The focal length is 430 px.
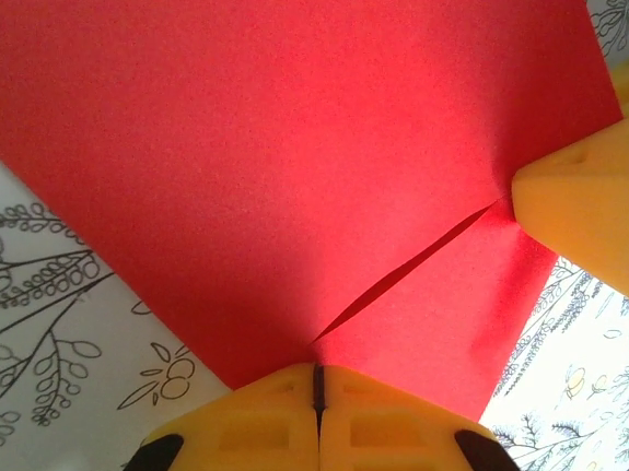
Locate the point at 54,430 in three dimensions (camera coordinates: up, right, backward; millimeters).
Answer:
(-33, -44, -72)

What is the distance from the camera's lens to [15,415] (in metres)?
0.068

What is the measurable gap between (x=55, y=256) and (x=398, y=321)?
0.234 ft

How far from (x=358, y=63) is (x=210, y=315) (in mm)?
52

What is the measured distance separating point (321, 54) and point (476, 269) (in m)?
0.063

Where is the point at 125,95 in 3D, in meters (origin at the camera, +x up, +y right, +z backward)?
(0.020, -0.027, -0.060)

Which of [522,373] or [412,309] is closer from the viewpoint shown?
[412,309]

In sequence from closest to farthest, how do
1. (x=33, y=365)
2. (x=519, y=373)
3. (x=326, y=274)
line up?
(x=33, y=365) < (x=326, y=274) < (x=519, y=373)

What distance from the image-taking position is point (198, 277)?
0.244 ft

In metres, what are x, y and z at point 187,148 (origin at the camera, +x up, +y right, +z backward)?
(0.014, -0.020, -0.067)

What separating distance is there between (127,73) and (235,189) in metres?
0.024

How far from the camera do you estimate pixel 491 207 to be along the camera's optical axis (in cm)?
9.8

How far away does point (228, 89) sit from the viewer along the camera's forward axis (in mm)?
66

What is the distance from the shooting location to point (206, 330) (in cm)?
7.9

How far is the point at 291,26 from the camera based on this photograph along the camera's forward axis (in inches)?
2.67

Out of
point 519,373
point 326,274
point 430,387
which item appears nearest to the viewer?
point 326,274

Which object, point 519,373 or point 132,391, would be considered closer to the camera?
point 132,391

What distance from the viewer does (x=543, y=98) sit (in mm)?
93

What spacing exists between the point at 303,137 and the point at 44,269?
4.6cm

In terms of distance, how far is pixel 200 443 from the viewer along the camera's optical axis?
61 millimetres

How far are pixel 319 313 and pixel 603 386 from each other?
0.480ft

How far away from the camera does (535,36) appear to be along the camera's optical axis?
8.9 cm

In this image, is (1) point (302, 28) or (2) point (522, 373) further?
(2) point (522, 373)
